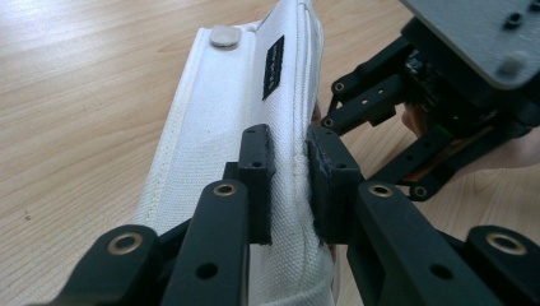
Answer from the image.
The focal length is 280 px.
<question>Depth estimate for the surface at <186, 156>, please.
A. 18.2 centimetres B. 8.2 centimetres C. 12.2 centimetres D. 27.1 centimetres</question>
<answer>A</answer>
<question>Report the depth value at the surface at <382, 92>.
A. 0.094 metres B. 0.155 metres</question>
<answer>B</answer>
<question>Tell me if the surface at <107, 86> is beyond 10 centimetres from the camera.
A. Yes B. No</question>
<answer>A</answer>
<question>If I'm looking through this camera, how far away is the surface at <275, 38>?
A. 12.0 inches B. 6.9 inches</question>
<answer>B</answer>
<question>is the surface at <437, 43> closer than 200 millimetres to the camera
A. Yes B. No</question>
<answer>A</answer>
